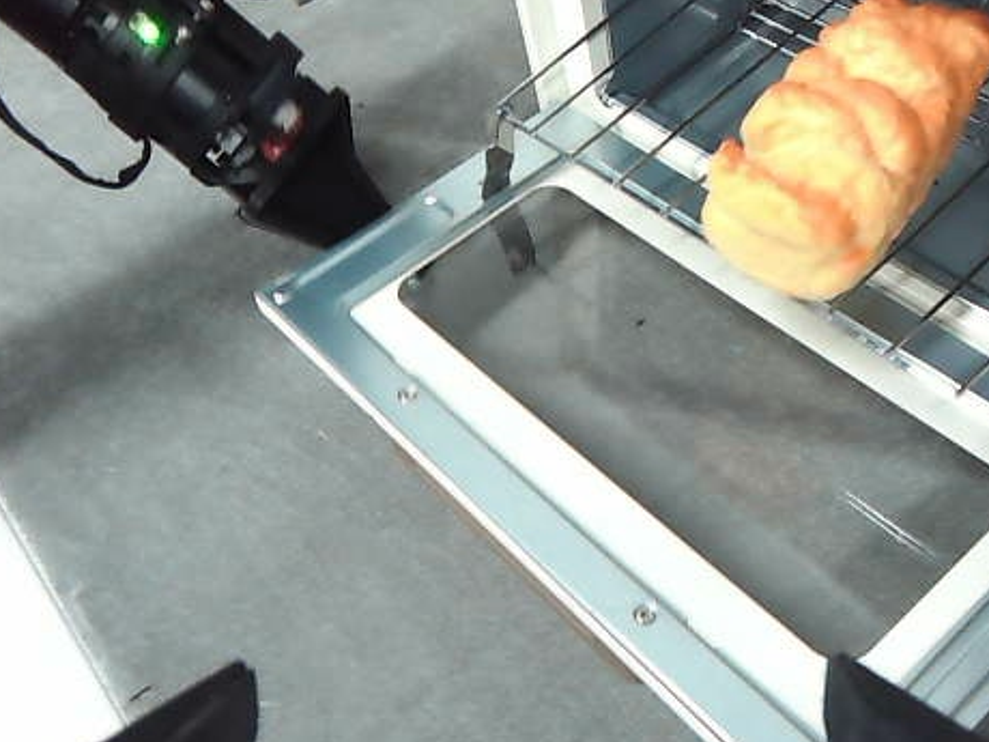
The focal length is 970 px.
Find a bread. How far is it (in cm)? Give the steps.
Position in the image: (846, 147)
Opposite edges: (749, 272), (943, 7)
Span in pixels = sqrt((943 - 749)^2 + (272 - 7)^2) = 328 px
Real span ≈ 9.9 cm
Distance = focal length * real span / span in pixels = 970 * 9.9 / 328 = 29.3 cm
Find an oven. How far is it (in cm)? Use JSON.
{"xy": [753, 482], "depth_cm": 36.0}
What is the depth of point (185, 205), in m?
0.493
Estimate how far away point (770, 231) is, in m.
0.278
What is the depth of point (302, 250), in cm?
46.4
